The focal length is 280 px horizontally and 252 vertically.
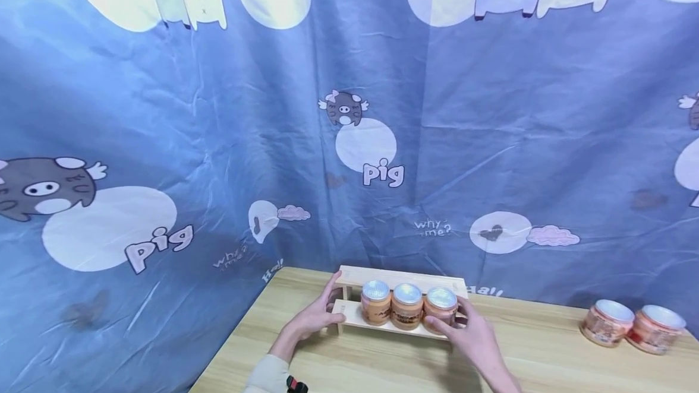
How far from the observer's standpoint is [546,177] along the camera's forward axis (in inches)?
22.08

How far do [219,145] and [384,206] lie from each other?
406 millimetres

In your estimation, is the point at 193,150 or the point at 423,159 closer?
the point at 193,150

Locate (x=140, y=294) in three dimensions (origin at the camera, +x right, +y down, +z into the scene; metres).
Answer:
(-0.316, 0.166, 0.401)

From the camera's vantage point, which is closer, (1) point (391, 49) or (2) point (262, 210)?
(1) point (391, 49)

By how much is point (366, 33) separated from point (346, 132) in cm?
20.4

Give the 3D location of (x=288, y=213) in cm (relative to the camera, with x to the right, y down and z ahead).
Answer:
(-16.6, 5.1, 74.0)

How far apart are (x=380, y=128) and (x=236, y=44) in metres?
0.328

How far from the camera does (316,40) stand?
0.530 meters

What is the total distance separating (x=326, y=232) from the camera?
0.748m

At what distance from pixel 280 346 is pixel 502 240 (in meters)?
0.553

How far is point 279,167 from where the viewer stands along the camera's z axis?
66.5 centimetres

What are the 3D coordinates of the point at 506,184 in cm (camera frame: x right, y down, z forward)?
(32.7, -2.8, 59.2)

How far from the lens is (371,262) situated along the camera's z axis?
796 millimetres

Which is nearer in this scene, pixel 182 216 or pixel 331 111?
pixel 182 216

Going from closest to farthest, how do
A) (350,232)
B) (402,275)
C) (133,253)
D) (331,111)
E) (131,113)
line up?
(131,113), (133,253), (331,111), (402,275), (350,232)

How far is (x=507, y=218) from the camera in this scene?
2.085 ft

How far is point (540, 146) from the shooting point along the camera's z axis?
0.541 metres

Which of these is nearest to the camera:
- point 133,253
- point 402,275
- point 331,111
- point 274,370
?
point 133,253

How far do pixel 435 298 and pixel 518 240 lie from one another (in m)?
0.261

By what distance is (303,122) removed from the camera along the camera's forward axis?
0.601 m

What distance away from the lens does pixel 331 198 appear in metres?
0.699

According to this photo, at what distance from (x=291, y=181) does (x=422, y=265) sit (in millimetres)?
429
